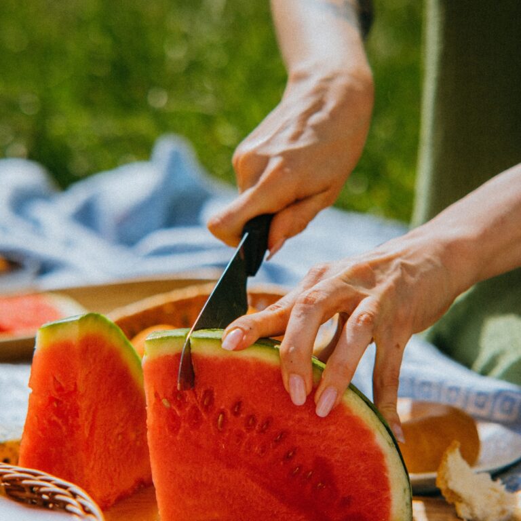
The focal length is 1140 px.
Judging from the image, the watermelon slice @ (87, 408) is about 12.9 centimeters long.
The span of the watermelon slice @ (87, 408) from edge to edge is 7.9 centimeters.
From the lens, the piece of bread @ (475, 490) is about 76.1 centimeters away.
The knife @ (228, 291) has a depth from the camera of 79.6 centimeters.
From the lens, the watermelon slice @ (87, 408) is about 76.3 centimeters away.
